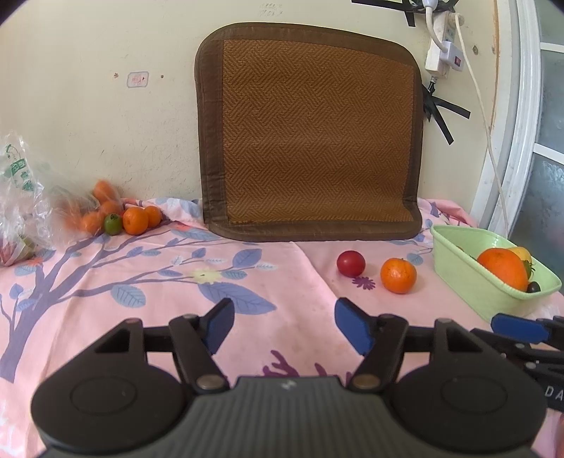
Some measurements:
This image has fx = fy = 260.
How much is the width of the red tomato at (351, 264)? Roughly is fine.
30 mm
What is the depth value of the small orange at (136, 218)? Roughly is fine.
298 mm
